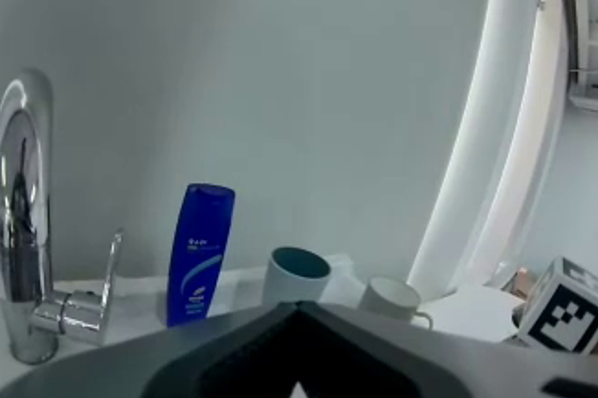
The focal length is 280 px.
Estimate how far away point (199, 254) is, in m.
0.25
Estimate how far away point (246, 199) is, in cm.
52.4
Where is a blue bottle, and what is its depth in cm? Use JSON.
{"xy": [204, 222], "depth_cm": 25.1}
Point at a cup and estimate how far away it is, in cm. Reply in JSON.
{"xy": [391, 298], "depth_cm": 36.5}
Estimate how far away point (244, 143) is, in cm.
48.7
